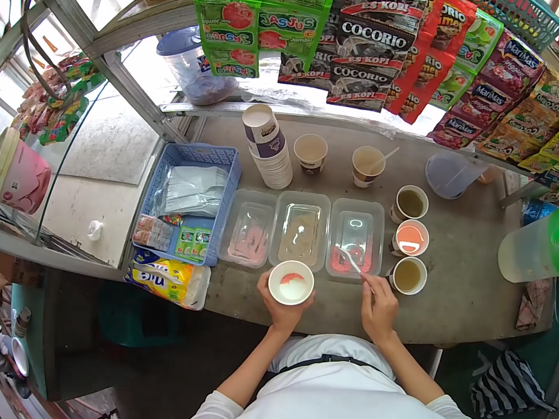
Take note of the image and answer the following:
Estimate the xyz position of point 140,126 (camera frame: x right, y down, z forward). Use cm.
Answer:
(-43.3, -25.6, 64.2)

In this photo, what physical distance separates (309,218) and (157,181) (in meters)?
0.406

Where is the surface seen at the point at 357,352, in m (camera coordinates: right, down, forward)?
(0.140, 0.261, 0.374)

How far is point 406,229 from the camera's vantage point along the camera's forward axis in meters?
0.576

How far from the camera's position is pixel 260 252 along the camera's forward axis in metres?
0.563

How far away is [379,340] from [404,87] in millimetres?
409

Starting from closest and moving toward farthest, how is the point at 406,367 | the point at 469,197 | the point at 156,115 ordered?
the point at 406,367
the point at 156,115
the point at 469,197

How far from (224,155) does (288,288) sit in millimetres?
358

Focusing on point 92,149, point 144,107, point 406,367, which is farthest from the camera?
point 92,149

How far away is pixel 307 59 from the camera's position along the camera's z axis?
0.255 m

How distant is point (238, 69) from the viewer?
301mm

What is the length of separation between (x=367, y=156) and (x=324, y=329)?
0.403m

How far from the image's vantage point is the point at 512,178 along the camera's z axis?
0.512 meters

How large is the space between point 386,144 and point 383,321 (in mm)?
486

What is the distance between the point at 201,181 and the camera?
0.593 meters

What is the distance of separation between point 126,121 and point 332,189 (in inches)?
27.59

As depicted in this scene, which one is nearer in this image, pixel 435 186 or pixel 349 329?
pixel 349 329

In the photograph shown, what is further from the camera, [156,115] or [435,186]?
[435,186]

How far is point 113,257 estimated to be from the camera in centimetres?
49.9

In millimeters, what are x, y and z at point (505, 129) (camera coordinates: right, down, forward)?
(329, -119, 229)

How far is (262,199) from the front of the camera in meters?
0.616

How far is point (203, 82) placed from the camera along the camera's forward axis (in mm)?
477

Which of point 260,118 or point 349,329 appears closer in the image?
point 260,118
